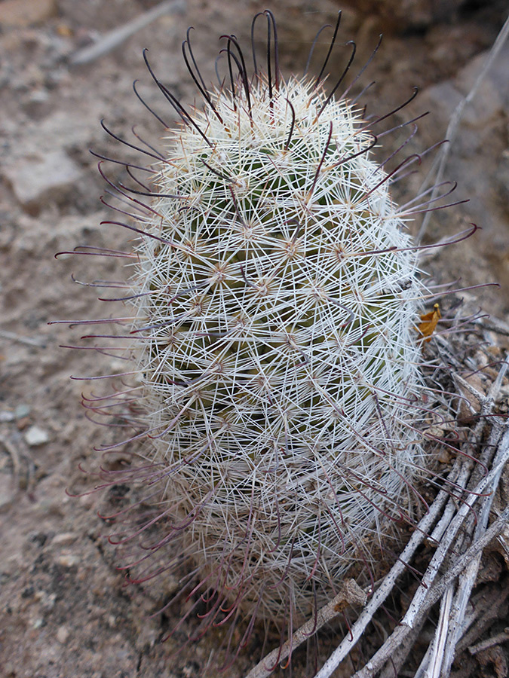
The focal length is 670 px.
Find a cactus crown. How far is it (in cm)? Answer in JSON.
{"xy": [271, 346], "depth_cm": 10.5}
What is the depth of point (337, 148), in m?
0.11
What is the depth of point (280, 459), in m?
0.11
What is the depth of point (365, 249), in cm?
10.9
